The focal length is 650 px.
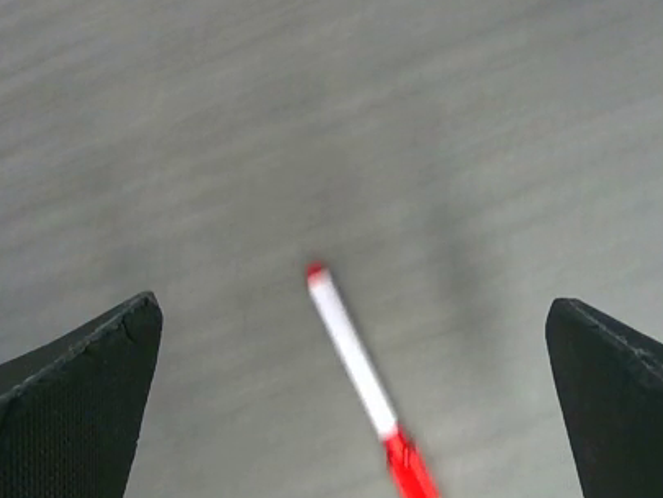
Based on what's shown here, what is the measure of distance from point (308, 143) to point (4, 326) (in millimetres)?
153

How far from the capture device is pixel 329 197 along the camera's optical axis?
10.44 inches

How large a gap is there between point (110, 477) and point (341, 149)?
16.9 cm

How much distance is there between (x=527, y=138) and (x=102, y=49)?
0.184 metres

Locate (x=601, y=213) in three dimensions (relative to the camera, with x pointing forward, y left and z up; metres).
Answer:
(0.250, -0.108, 0.014)

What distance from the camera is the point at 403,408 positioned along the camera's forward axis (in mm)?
261

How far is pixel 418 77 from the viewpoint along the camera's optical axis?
0.854 feet

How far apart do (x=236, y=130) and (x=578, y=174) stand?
141 millimetres

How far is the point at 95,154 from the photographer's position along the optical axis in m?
0.279

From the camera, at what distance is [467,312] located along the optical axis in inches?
10.14

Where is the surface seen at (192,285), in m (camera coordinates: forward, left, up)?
(0.273, 0.058, -0.015)

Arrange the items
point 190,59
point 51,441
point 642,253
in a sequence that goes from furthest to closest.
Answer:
point 190,59 → point 642,253 → point 51,441

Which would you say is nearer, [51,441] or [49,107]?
[51,441]

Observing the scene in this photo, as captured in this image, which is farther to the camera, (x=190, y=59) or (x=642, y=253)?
(x=190, y=59)

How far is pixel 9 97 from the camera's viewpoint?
28.5cm

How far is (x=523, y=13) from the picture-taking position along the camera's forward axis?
0.834 ft

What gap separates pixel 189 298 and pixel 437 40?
149 mm

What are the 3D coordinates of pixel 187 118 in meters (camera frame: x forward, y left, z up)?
(0.274, 0.060, 0.055)

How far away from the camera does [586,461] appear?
12.4 cm

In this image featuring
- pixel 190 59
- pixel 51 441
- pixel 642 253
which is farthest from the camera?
pixel 190 59

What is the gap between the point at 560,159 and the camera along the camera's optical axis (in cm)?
25.2
